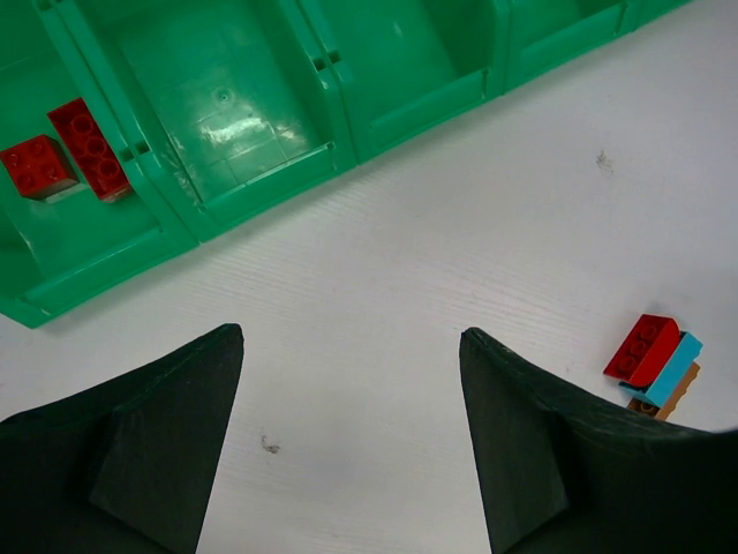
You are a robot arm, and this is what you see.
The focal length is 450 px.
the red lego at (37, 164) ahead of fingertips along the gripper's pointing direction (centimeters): 16.2
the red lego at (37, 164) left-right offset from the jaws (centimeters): 20.9 to the left
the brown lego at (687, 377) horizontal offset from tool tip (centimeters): 26.7 to the right
